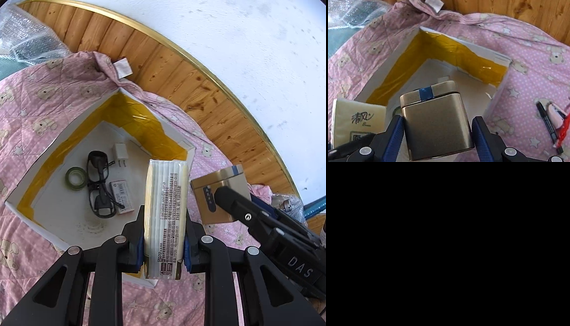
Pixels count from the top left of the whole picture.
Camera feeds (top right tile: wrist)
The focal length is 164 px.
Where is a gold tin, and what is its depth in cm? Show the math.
Location: (437, 125)
Endpoints: (427, 87), (442, 156)
Size in pixels = √((442 - 427)² + (156 - 87)²) = 71 px
Actual size ≈ 5.0 cm
Distance = focal length × actual size / size in pixels = 164 × 5.0 / 71 = 11.5 cm
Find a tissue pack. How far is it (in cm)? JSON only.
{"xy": [355, 121], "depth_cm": 12.6}
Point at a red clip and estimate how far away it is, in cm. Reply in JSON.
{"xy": [568, 121], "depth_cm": 26.2}
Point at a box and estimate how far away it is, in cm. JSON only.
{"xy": [502, 86], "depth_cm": 27.1}
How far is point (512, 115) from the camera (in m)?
0.332
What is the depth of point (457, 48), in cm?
34.5
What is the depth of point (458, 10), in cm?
50.8
